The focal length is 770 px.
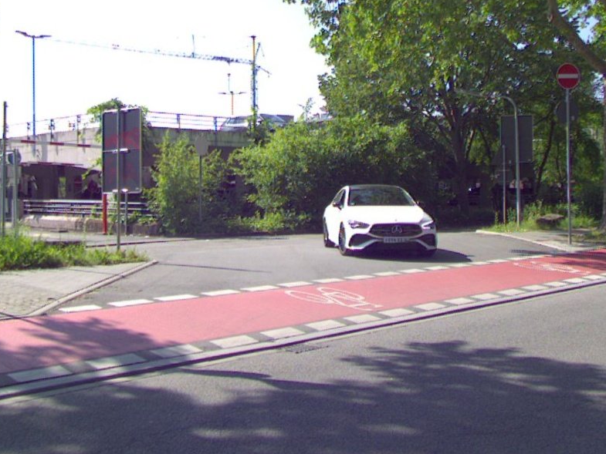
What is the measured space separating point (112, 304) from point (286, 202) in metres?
19.5

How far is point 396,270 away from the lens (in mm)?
12922

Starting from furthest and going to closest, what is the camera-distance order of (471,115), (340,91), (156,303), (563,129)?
(563,129)
(471,115)
(340,91)
(156,303)

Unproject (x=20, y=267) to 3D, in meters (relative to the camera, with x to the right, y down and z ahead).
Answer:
(-4.46, 0.63, 11.72)

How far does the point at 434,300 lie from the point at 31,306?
17.3 ft

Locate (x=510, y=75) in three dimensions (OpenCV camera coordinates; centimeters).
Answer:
(865, -621, 3358)

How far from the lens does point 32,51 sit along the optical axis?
102 ft

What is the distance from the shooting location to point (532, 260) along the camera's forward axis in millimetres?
15260

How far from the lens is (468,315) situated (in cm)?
977

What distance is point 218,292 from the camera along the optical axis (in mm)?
9930

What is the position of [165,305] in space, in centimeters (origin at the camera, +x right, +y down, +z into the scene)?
(-160, 88, 884)

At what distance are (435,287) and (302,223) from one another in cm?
1495

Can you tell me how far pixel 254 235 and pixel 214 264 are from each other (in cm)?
1001

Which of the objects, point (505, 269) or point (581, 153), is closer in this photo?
point (505, 269)

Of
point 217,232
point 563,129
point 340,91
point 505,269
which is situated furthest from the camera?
point 563,129

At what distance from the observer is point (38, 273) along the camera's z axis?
11229mm

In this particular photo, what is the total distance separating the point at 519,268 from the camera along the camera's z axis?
14144 millimetres

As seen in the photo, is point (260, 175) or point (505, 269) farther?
point (260, 175)

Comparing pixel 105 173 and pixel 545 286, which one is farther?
pixel 105 173

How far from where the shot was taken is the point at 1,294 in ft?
29.9

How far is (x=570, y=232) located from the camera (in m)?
22.2

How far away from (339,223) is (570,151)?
3319 cm

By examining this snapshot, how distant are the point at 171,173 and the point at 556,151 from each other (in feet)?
94.4
